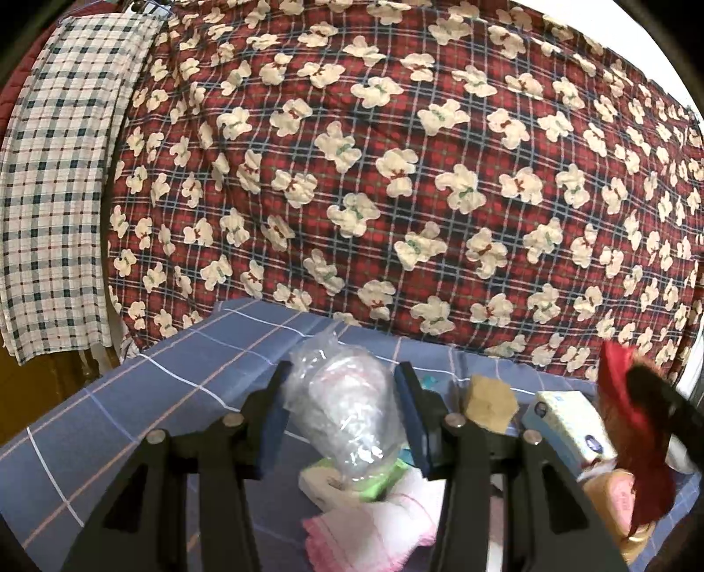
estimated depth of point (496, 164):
312 millimetres
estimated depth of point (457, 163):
326 millimetres
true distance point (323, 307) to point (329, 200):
189 millimetres
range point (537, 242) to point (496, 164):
135 millimetres
